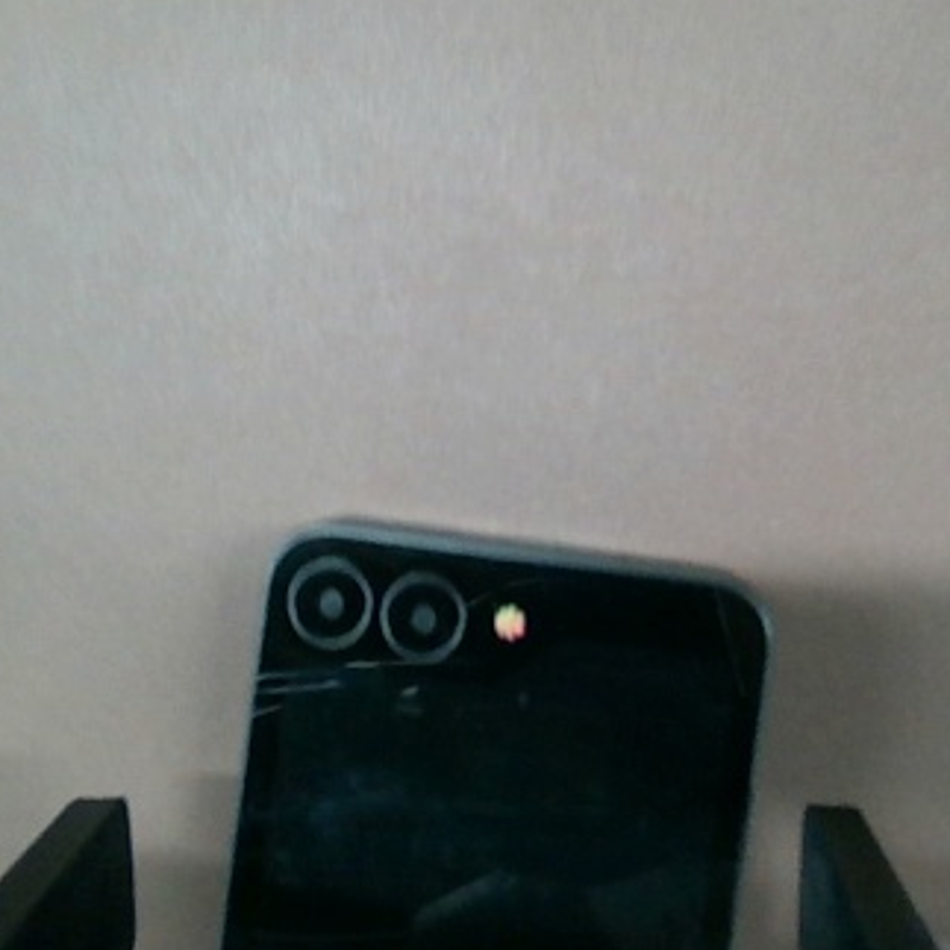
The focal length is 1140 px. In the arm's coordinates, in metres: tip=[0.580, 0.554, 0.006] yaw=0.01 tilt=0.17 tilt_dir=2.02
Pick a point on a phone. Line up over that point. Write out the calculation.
Phone: pixel (501, 766)
Spot straight below the gripper: (476, 833)
Gap right in the image ≈ 0.004 m
Gap up in the image ≈ 0.009 m
Image right, in the arm's axes = (cos(yaw), sin(yaw)) = (cos(0.01), sin(0.01)) = (1.000, 0.010)
Image up, in the arm's axes = (-sin(yaw), cos(yaw)) = (-0.010, 1.000)
Move = gap right × image right + gap up × image up = 0.004 × (1.000, 0.010) + 0.009 × (-0.010, 1.000) = (0.004, 0.009) m
New position = tip + move = (0.580, 0.554) + (0.004, 0.009) = (0.584, 0.563) m
Length of the move = √(0.004² + 0.009²) = 0.010 m
Already lined up (within 0.02 m)? 0.010 < 0.02, so yes
